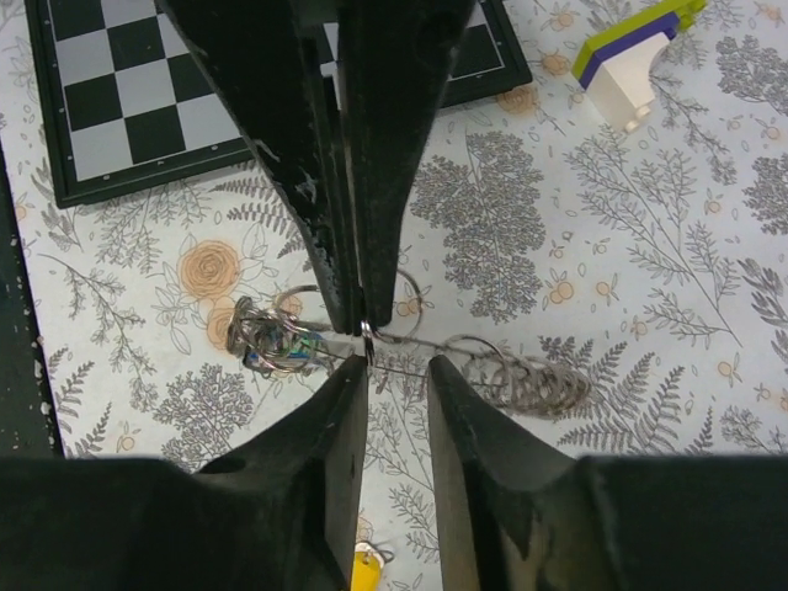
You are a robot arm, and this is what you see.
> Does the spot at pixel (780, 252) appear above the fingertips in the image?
Yes.
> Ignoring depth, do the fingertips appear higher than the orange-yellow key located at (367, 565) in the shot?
Yes.
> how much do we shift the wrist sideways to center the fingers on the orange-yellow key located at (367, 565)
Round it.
2 centimeters left.
